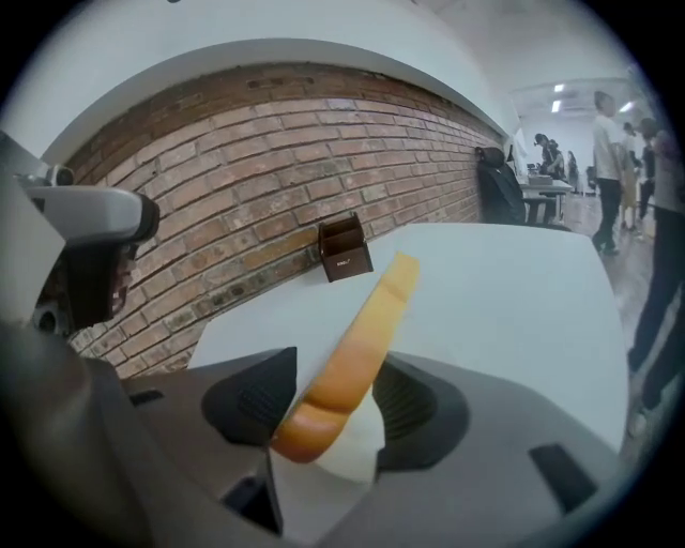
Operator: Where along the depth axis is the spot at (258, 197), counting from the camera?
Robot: 37.8 centimetres, roughly.
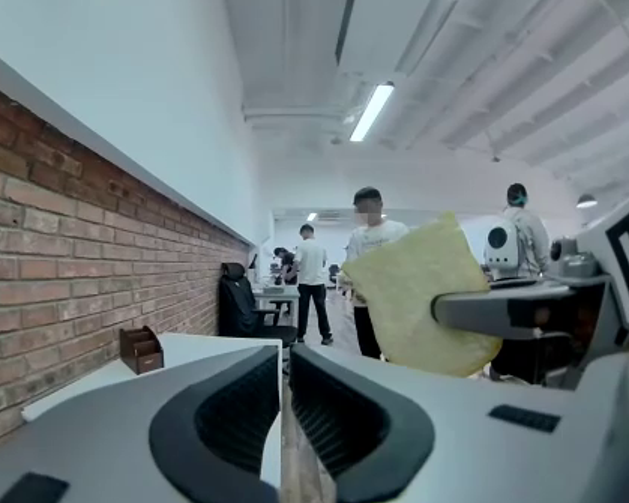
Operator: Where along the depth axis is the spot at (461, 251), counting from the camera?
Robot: 17.8 centimetres, roughly.
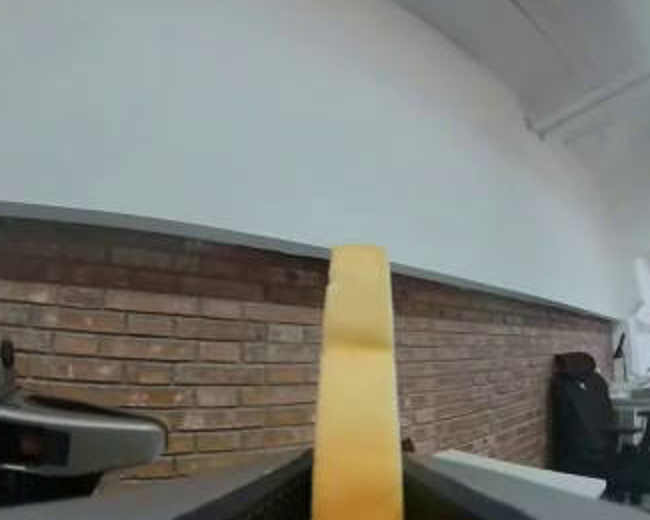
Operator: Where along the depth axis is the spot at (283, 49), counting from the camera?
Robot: 99.6 centimetres, roughly.
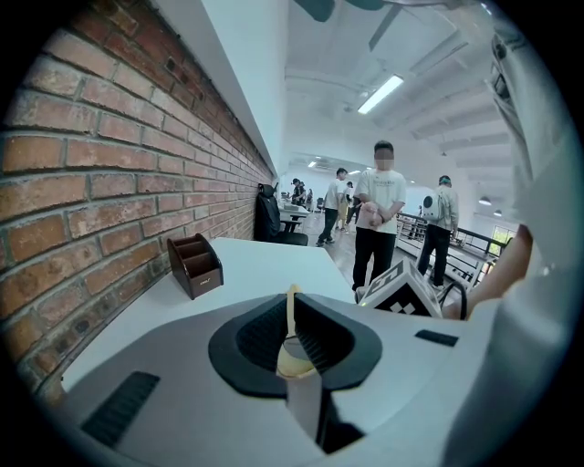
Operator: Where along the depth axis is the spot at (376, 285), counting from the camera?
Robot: 13.9 centimetres, roughly.
